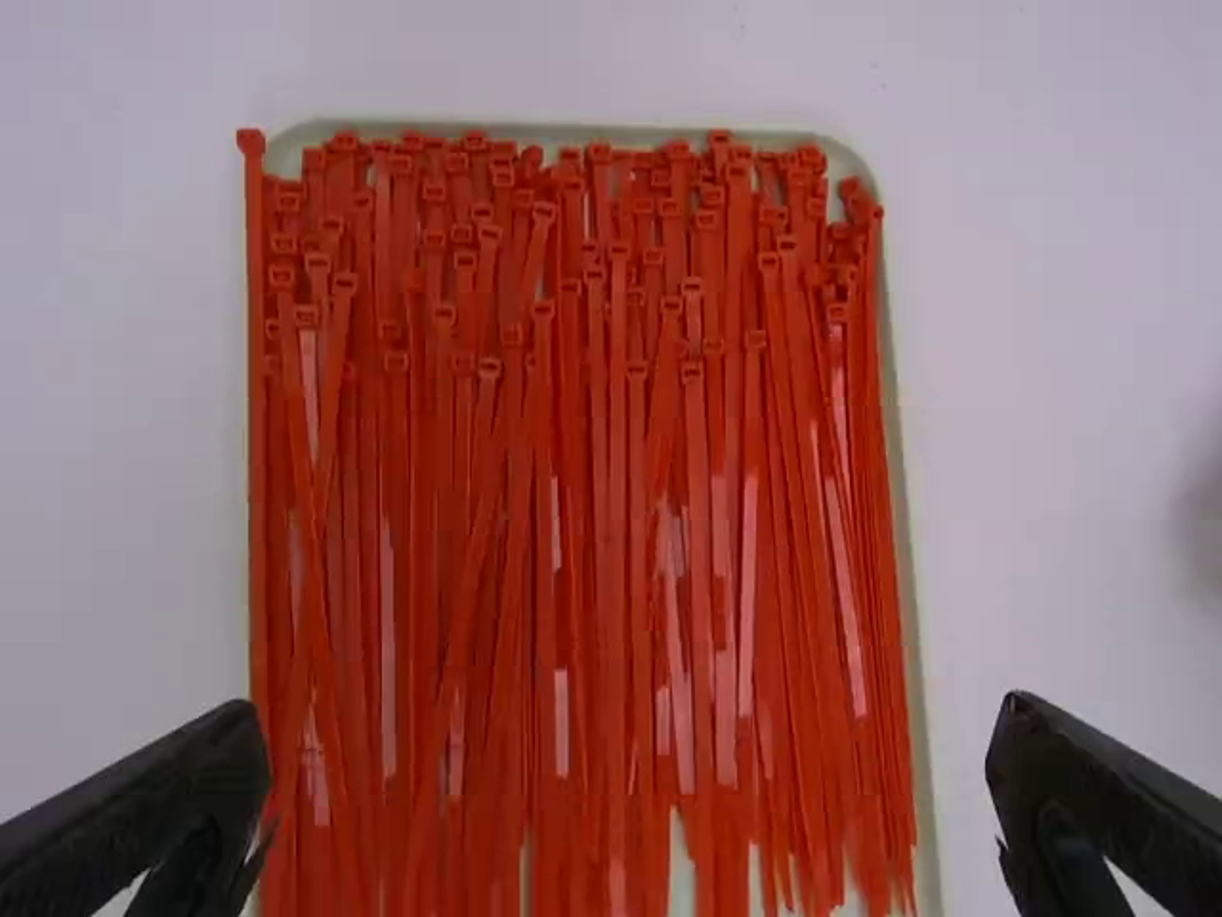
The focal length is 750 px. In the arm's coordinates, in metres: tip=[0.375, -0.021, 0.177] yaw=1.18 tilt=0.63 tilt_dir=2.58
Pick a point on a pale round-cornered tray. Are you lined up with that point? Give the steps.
Pale round-cornered tray: at (573, 128)
Going straight down, the gripper lands at: (566, 640)
Error right in the image ~ 0.000 m
Error up in the image ~ 0.209 m
Image right, in the arm's axes = (cos(yaw), sin(yaw)) = (cos(1.18), sin(1.18)) = (0.381, 0.925)
Image up, in the arm's axes = (-sin(yaw), cos(yaw)) = (-0.925, 0.381)
Move = error right * image right + error up * image up = 0.000 * (0.381, 0.925) + 0.209 * (-0.925, 0.381) = (-0.193, 0.080) m
Target = tip + move = (0.375, -0.021) + (-0.193, 0.080) = (0.182, 0.059) m
Length of the move = sqrt((-0.193)**2 + 0.080**2) = 0.209 m
Lined up (within 0.02 m)? 0.209 >= 0.02, so no
